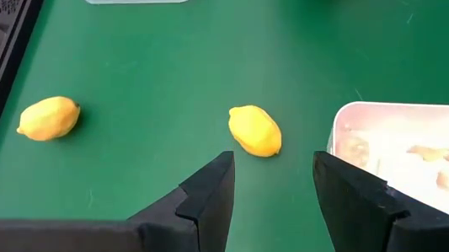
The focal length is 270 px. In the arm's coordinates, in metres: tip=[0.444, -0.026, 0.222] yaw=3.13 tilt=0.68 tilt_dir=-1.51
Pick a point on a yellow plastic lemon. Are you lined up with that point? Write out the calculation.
Yellow plastic lemon: at (254, 129)
Going straight down, the gripper lands at: (271, 199)
Error right in the image ~ -0.016 m
Error up in the image ~ 0.070 m
Image right, in the arm's axes = (cos(yaw), sin(yaw)) = (cos(3.13), sin(3.13)) = (-1.000, 0.012)
Image up, in the arm's axes = (-sin(yaw), cos(yaw)) = (-0.012, -1.000)
Move = error right * image right + error up * image up = -0.016 * (-1.000, 0.012) + 0.070 * (-0.012, -1.000) = (0.015, -0.070) m
New position = tip + move = (0.444, -0.026) + (0.015, -0.070) = (0.459, -0.096) m
Distance to move = sqrt(0.015**2 + (-0.070)**2) = 0.072 m
Lined up (within 0.02 m)? 0.072 >= 0.02, so no
